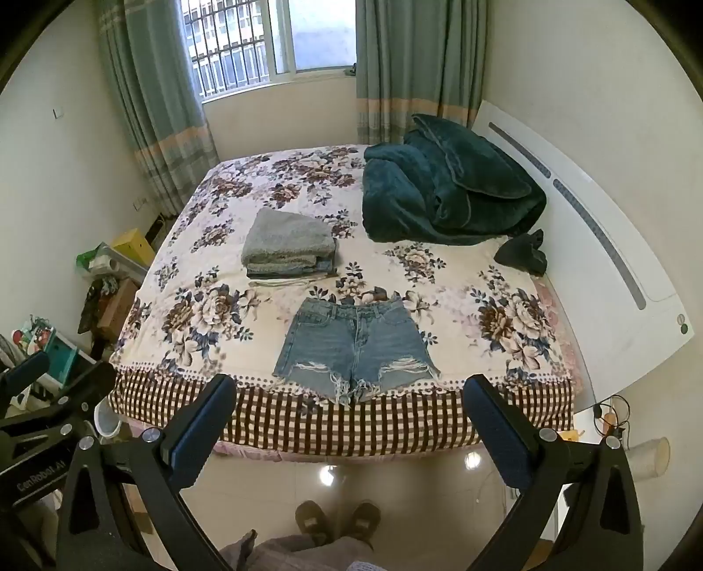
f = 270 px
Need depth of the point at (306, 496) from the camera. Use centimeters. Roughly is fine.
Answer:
Roughly 98 centimeters.
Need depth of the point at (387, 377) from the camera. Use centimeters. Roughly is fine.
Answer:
Roughly 79 centimeters.
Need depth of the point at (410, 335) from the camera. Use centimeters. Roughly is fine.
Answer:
Roughly 88 centimeters.
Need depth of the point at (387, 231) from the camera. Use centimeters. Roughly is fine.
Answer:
Roughly 111 centimeters.
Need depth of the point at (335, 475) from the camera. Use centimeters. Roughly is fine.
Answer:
Roughly 105 centimeters.
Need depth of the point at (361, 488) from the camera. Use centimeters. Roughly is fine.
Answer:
Roughly 100 centimeters.
